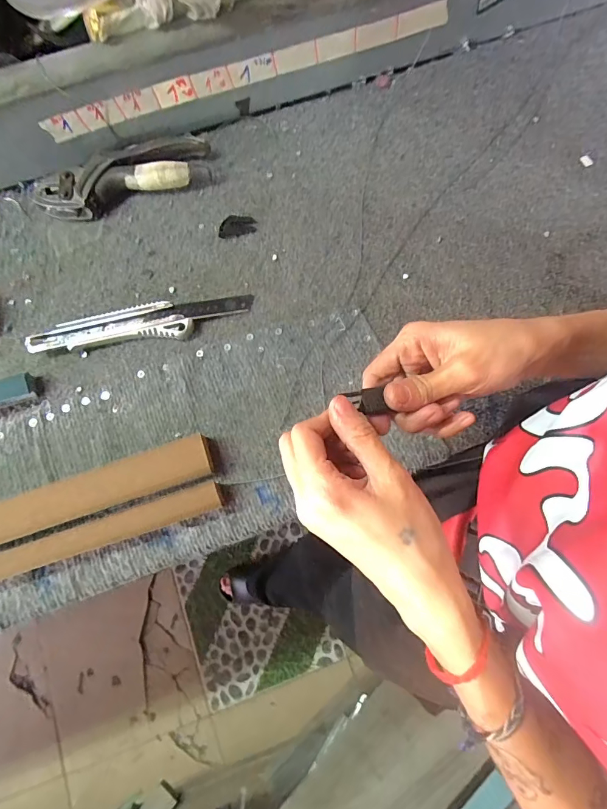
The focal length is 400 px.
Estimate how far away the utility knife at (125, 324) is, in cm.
37.4
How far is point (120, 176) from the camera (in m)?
0.385
